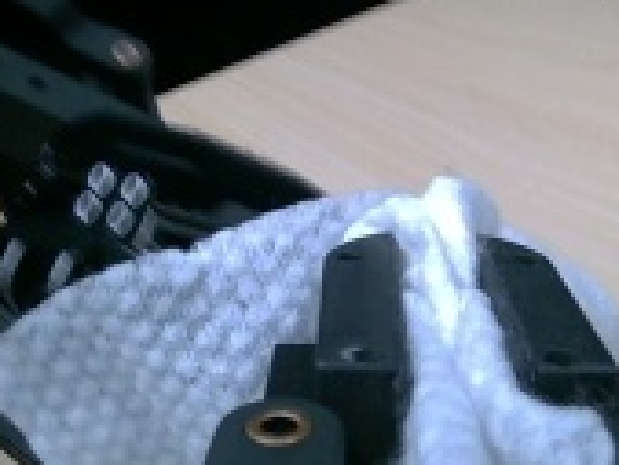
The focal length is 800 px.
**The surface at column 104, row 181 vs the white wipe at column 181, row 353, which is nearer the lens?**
Of the surface at column 104, row 181 and the white wipe at column 181, row 353, the shallower in depth is the white wipe at column 181, row 353.

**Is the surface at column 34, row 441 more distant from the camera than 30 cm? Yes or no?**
No

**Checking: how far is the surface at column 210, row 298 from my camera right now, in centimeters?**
In this image, the depth of the surface at column 210, row 298 is roughly 10.9 cm.

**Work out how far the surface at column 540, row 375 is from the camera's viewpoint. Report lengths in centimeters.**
The range from the camera to the surface at column 540, row 375 is 7.6 cm.

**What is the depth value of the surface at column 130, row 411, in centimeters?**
From the lens, the surface at column 130, row 411 is about 10.8 cm away.

